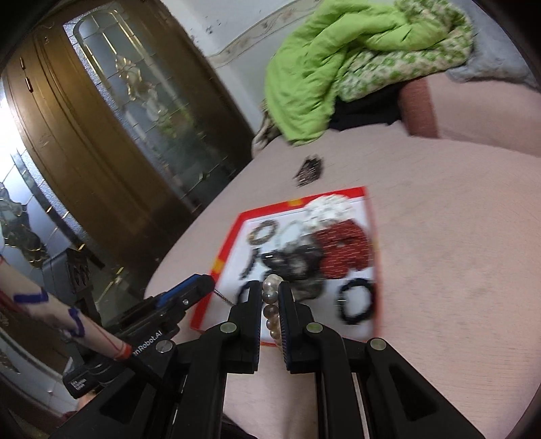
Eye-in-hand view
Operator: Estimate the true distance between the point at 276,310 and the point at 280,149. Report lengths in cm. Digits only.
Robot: 65.6
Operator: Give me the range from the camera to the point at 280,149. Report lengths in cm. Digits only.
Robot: 68.0
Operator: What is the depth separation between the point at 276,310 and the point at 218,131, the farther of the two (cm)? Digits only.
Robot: 87.7
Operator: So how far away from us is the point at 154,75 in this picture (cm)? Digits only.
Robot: 68.1
